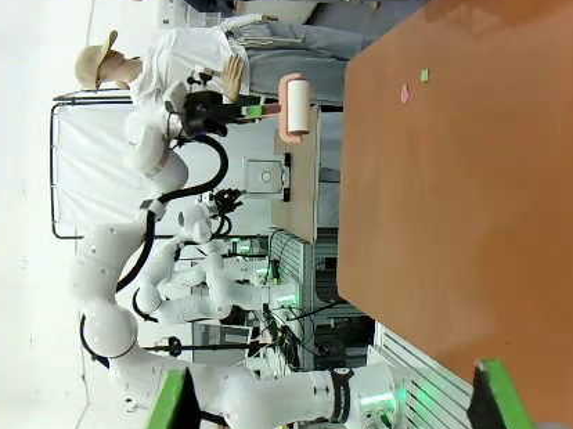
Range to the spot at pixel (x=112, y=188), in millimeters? 3278 mm.
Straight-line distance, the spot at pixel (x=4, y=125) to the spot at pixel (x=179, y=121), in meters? 2.769 m.
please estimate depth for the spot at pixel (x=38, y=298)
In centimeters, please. 323.5 cm.
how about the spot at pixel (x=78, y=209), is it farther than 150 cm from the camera Yes.
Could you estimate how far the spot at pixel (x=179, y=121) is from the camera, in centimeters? 107.0 cm.
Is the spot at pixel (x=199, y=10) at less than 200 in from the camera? Yes.
